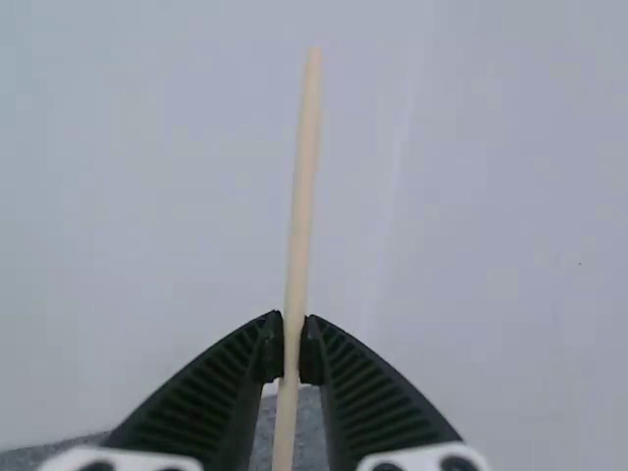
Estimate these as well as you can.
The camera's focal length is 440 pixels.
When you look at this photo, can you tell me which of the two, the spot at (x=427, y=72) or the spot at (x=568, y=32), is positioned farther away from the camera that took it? spot at (x=427, y=72)
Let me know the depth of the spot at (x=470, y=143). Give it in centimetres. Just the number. 44.0
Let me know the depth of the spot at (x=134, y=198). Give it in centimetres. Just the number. 39.6
